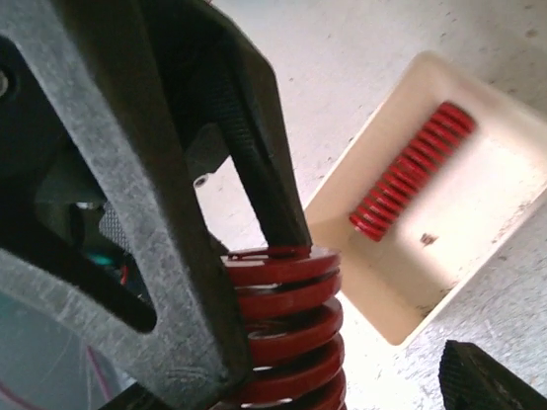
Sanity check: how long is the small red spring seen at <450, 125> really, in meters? 0.106 m
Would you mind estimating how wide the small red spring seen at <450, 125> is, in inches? 1.1 in
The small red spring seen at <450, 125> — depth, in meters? 0.255 m
